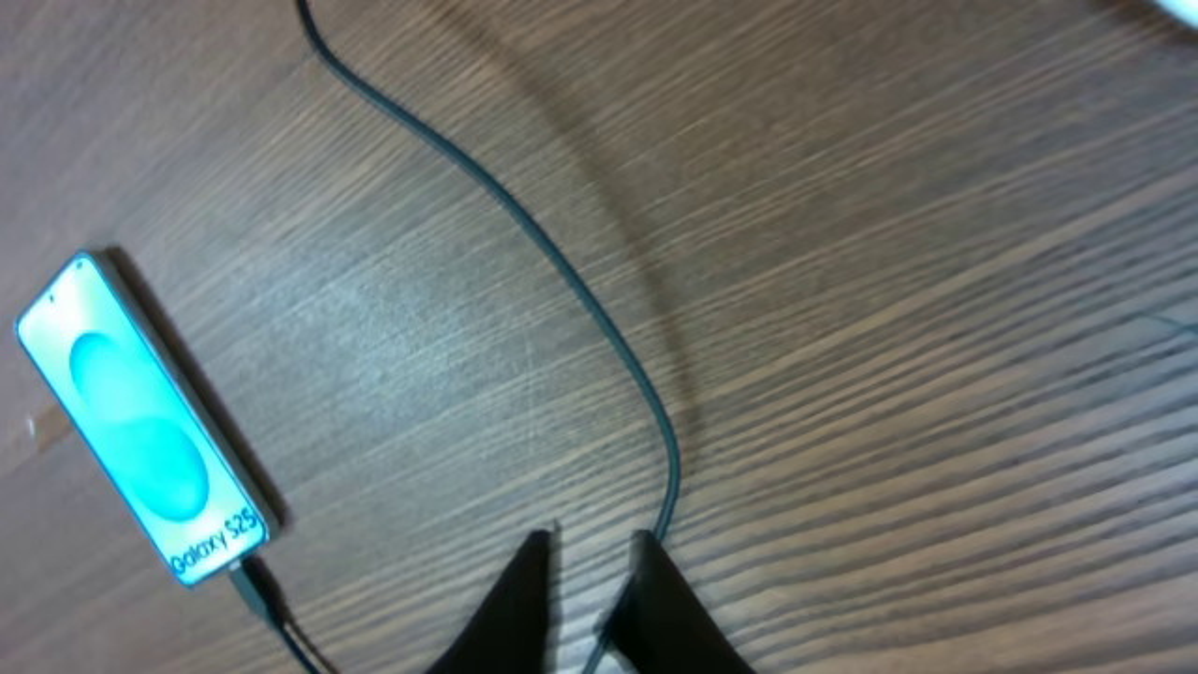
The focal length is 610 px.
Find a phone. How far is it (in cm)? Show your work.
Position in the image: (88, 339)
Edge pixels: (52, 281), (233, 561)
Apparent size = √((233 - 52)² + (561 - 281)²) = 333 px
Actual size ≈ 14.4 cm
Distance from the camera = focal length × actual size / apparent size = 610 × 14.4 / 333 = 26.4 cm
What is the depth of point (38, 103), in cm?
25.4
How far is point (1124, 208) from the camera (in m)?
0.16
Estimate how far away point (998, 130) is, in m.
0.16
